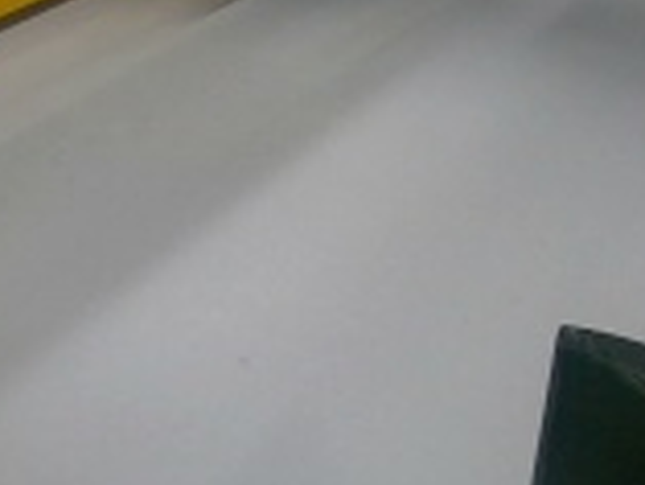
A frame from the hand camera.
pixel (22, 228) further from lens than pixel (589, 363)
yes
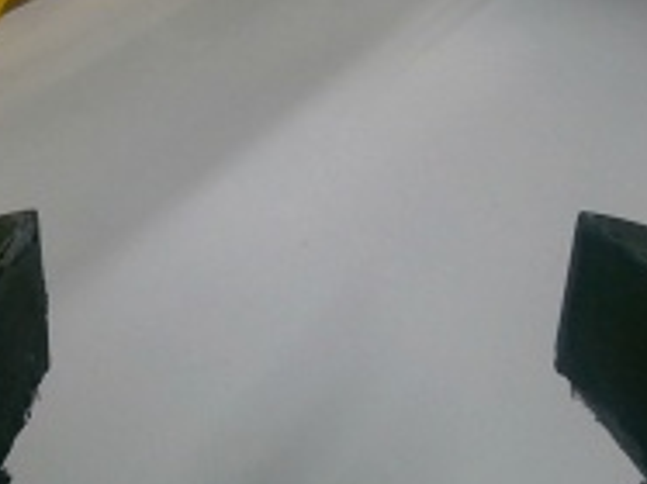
pixel (95, 267) further from lens than pixel (340, 88)
no
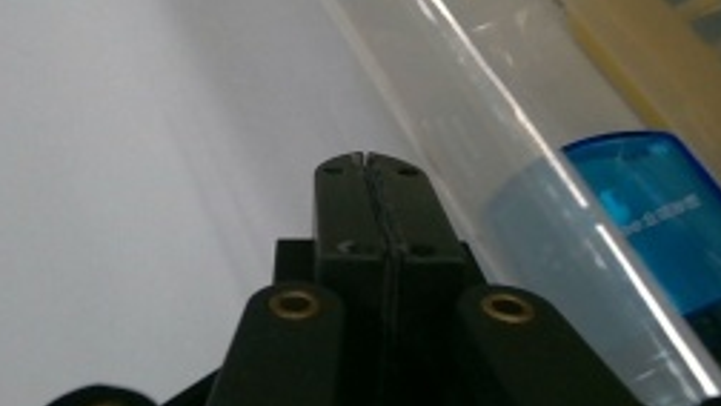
the blue card at pixel (690, 250) further from lens than pixel (333, 164)
yes
